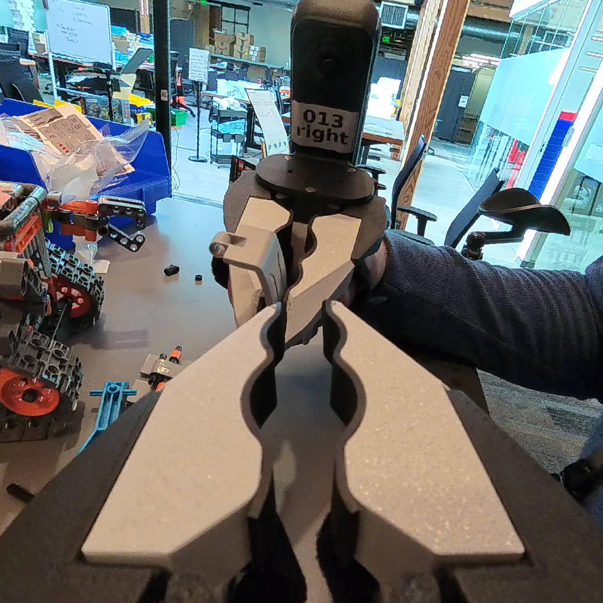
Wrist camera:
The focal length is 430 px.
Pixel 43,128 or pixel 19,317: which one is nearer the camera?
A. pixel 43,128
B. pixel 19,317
B. pixel 19,317
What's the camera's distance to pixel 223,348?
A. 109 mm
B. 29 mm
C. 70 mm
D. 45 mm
A. 109 mm
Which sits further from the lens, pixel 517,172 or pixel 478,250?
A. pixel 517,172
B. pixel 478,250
A. pixel 517,172
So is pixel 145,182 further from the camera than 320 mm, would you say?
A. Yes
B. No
A. Yes
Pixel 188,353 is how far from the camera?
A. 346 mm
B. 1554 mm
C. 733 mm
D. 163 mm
A. 346 mm
